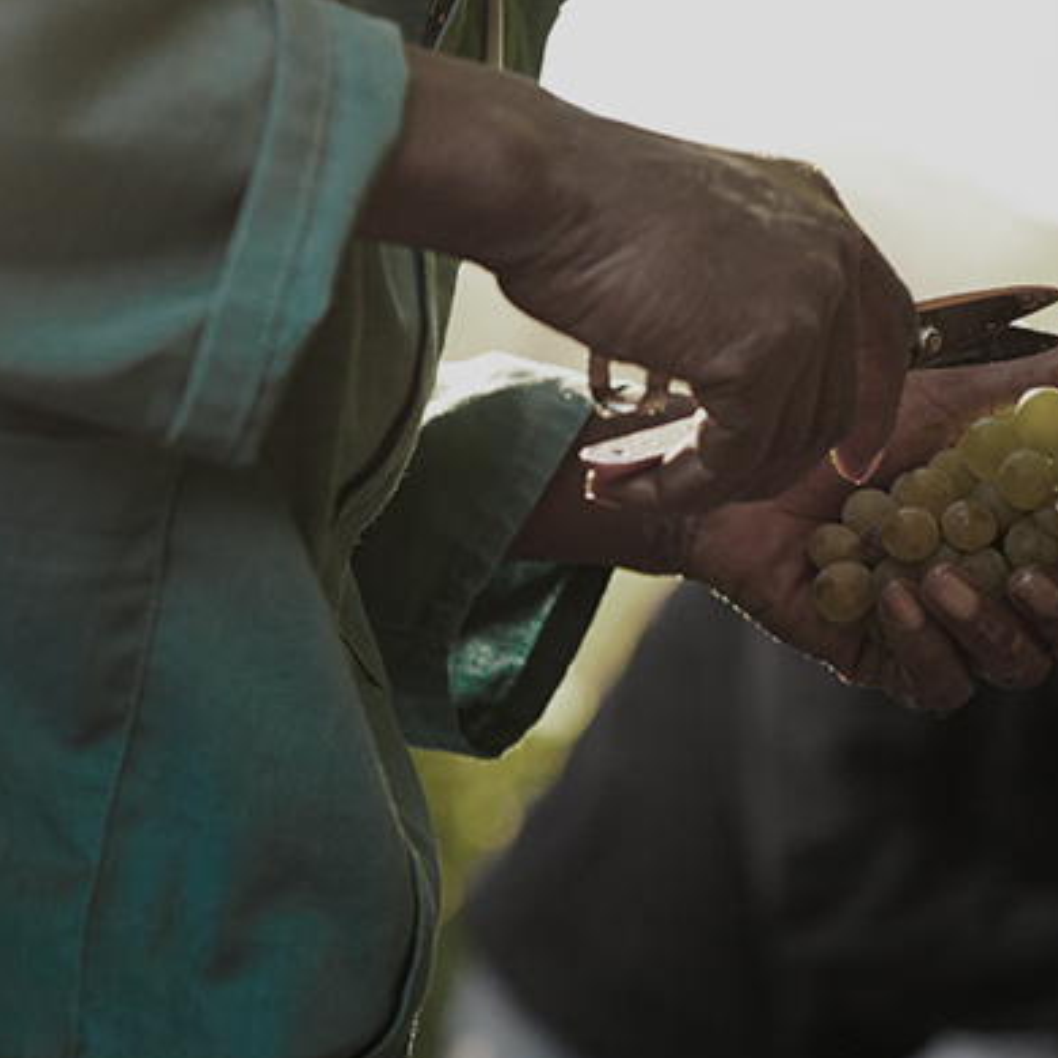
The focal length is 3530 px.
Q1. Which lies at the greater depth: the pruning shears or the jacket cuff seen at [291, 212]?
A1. The pruning shears.

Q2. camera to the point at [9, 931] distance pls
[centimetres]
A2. 98.8 cm.

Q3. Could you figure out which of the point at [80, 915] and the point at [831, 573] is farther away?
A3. The point at [831, 573].

